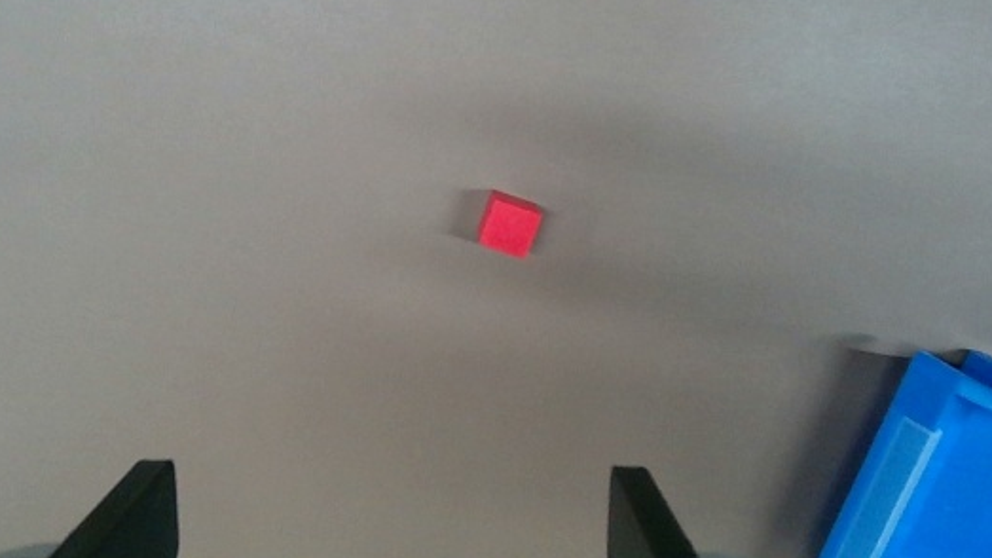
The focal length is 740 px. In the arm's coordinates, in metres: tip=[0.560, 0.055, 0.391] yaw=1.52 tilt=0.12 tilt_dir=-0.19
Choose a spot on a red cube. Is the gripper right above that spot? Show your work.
Red cube: at (513, 217)
Going straight down, the gripper lands at: (435, 209)
Offset right in the image ≈ 0.055 m
Offset up in the image ≈ -0.001 m
Image right, in the arm's axes = (cos(yaw), sin(yaw)) = (cos(1.52), sin(1.52)) = (0.051, 0.999)
Image up, in the arm's axes = (-sin(yaw), cos(yaw)) = (-0.999, 0.051)
Move = offset right × image right + offset up × image up = 0.055 × (0.051, 0.999) + (-0.001) × (-0.999, 0.051) = (0.004, 0.055) m
New position = tip + move = (0.560, 0.055) + (0.004, 0.055) = (0.564, 0.110) m
Distance to move = √(0.004² + 0.055²) = 0.055 m
Lined up (within 0.02 m)? 0.055 ≥ 0.02, so no
